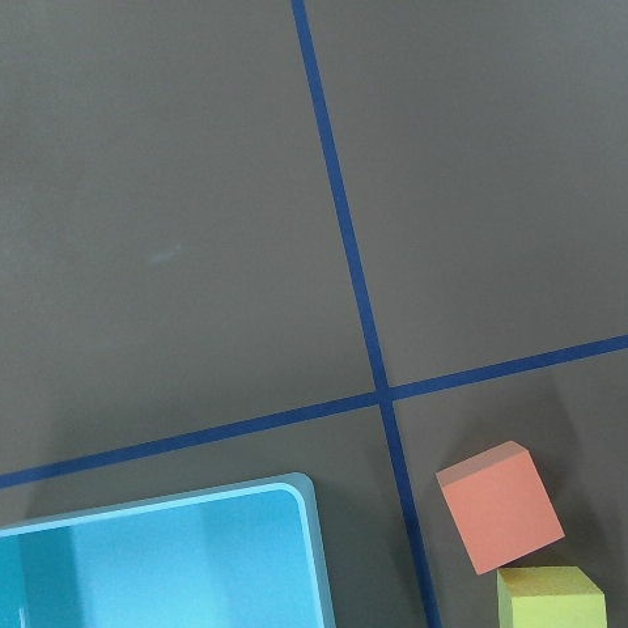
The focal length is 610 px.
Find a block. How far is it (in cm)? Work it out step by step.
Location: (503, 513)
Edges: (477, 454), (521, 555)
Size in pixels = √((521 - 477)² + (555 - 454)²) = 110 px
Physical size ≈ 7.3 cm
Depth = focal length · physical size / size in pixels = 610 · 7.3 / 110 = 40.5 cm
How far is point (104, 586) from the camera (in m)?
0.447
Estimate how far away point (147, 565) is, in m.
0.448
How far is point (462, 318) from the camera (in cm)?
46.4
